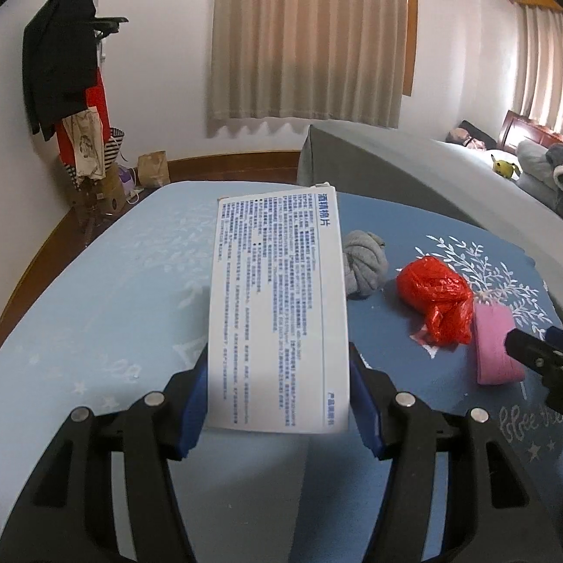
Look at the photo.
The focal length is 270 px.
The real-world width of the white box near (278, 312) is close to 5.2 centimeters.
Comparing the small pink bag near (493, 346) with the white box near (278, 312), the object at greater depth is the small pink bag.
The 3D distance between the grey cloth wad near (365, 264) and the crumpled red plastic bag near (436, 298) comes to 5.7 centimeters.
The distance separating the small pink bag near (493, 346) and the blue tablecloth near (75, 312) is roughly 32.8 centimeters.
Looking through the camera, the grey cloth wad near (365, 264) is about 18.2 centimeters away.
